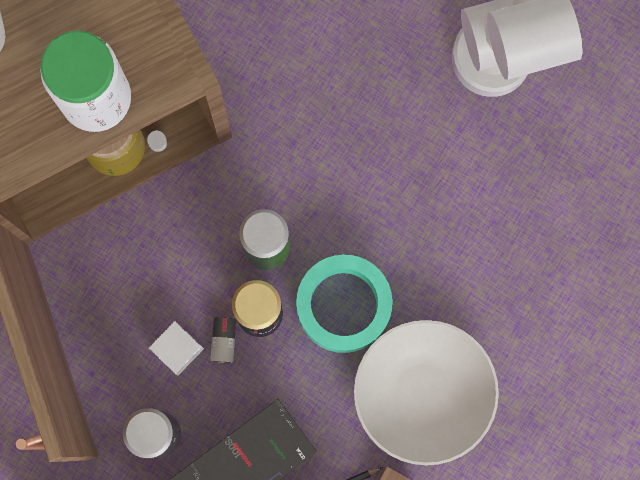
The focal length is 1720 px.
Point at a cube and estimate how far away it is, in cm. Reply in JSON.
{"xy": [176, 348], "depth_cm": 193.0}
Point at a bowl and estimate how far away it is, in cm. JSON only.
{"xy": [426, 392], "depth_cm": 196.5}
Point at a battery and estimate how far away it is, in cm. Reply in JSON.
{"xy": [223, 340], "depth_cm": 194.8}
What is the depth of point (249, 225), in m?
1.855
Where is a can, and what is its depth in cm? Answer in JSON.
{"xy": [265, 239], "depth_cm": 185.4}
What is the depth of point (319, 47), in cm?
201.7
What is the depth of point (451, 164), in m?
2.001
